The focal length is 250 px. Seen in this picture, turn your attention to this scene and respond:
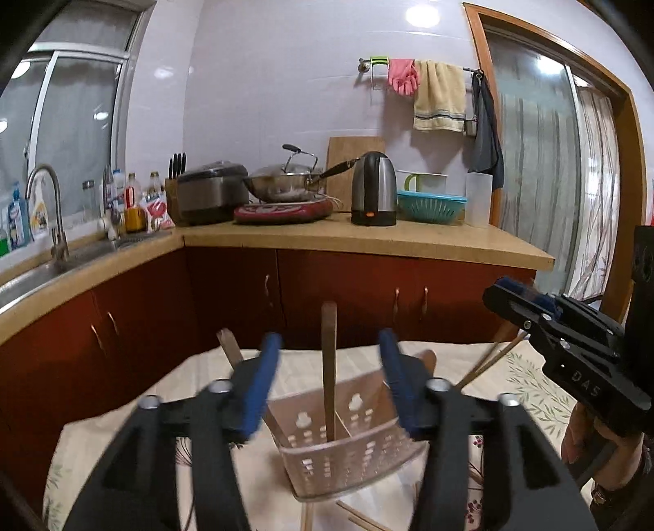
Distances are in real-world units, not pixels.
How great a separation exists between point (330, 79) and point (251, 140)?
0.518 meters

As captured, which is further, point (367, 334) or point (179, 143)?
point (179, 143)

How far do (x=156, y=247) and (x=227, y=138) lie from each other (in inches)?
33.81

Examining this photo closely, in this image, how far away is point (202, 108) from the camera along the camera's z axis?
44.16 inches

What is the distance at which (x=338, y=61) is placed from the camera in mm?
898

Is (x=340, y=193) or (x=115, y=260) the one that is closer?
(x=115, y=260)

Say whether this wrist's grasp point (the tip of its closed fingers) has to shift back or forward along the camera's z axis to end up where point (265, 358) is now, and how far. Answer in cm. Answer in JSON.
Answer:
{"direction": "back", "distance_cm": 3.0}

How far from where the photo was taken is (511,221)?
1.183 metres

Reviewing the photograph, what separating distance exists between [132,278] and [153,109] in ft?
3.629

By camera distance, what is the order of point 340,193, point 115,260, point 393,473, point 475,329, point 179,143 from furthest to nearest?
point 179,143, point 340,193, point 475,329, point 115,260, point 393,473

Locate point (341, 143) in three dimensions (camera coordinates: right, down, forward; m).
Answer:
(0.056, -0.594, 1.030)

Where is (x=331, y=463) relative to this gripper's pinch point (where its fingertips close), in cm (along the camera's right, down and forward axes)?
(0.3, 13.1, 4.4)

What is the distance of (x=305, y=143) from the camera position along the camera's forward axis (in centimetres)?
108.5

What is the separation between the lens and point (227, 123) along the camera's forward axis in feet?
3.697

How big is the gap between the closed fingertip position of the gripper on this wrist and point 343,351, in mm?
413

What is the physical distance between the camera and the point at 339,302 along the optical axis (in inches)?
26.60

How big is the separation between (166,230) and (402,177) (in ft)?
3.069

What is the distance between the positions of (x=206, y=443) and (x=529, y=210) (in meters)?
1.708

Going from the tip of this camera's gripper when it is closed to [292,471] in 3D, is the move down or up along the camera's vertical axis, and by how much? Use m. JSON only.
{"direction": "down", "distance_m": 0.143}

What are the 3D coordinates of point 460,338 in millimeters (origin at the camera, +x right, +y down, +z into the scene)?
(380, 185, 634)

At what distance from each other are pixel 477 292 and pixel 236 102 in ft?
4.706

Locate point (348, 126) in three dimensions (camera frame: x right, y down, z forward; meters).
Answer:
(0.091, -0.683, 1.016)

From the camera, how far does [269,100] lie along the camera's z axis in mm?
1041

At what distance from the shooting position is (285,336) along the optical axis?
76.6cm

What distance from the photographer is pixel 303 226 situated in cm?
75.0

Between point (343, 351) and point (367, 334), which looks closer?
point (343, 351)

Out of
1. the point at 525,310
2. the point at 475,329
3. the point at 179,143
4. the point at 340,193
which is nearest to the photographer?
the point at 525,310
